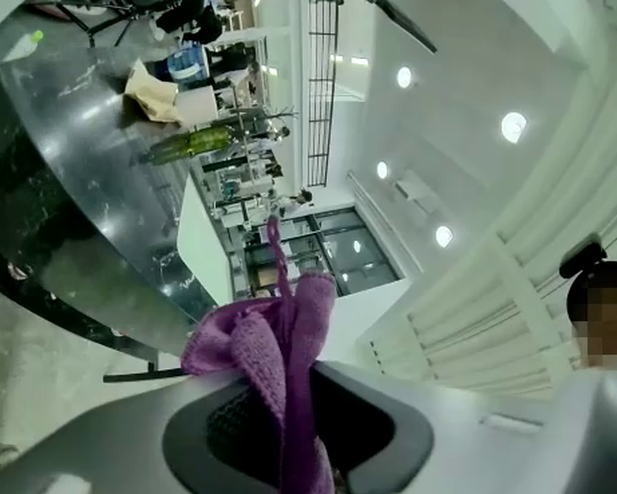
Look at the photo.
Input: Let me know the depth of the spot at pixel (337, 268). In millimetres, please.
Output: 6108 mm
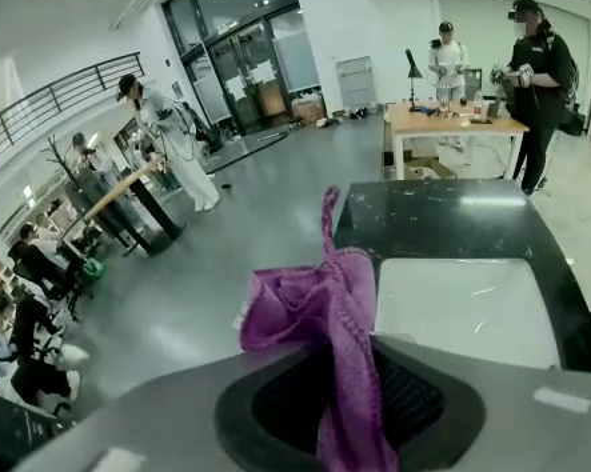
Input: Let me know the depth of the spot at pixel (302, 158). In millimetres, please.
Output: 2609 mm
